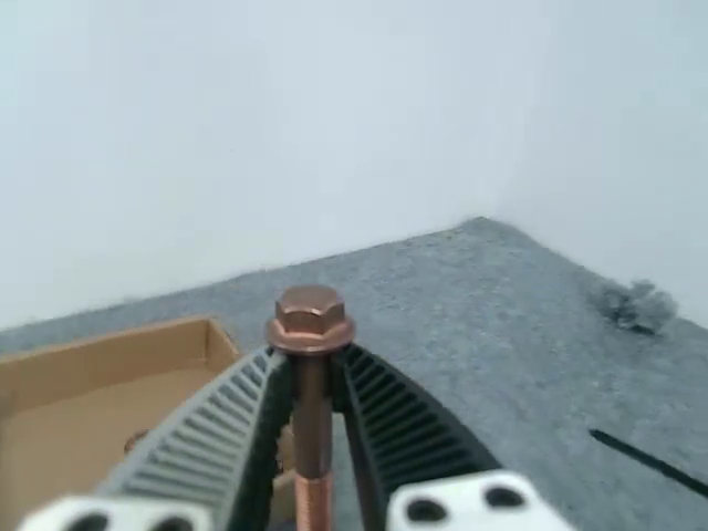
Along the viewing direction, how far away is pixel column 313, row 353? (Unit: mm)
115
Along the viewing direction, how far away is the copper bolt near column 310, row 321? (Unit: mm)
115
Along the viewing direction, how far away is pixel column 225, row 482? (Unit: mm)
82
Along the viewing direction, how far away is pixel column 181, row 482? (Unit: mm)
81
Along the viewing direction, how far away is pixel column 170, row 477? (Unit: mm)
81
